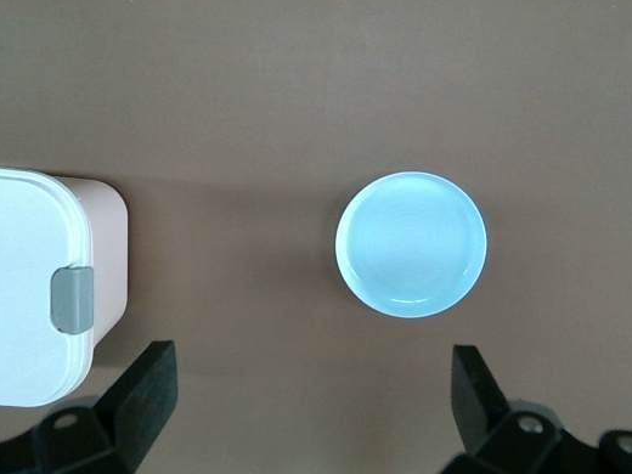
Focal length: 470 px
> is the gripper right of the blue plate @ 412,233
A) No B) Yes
A) No
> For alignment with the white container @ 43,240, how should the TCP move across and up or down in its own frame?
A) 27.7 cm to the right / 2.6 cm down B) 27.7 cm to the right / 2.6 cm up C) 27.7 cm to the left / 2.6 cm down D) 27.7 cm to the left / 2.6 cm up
C) 27.7 cm to the left / 2.6 cm down
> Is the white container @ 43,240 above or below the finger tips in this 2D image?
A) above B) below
A) above
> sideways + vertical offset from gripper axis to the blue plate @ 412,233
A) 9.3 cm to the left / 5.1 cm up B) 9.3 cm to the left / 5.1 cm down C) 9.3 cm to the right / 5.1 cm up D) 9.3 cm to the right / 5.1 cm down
D) 9.3 cm to the right / 5.1 cm down
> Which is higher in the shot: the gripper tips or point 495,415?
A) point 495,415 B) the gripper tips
B) the gripper tips
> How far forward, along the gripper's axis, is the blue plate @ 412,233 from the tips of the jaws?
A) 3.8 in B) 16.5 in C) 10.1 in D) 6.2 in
B) 16.5 in
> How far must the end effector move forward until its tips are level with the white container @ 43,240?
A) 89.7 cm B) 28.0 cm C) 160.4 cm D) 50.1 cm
B) 28.0 cm
